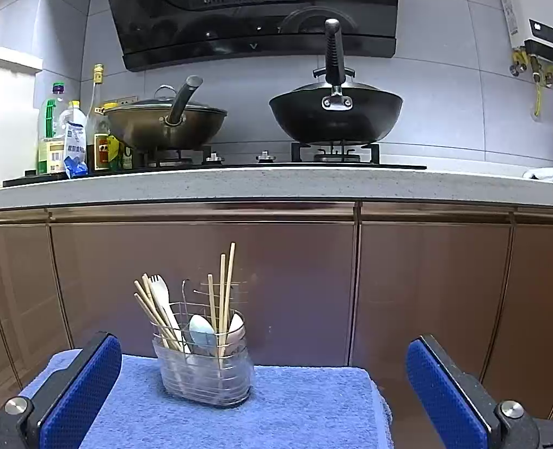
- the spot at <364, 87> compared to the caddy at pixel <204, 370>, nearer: The caddy at pixel <204, 370>.
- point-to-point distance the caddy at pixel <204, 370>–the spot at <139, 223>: 26.3cm.
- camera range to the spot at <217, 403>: 43.6cm.
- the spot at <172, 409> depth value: 42.6cm.
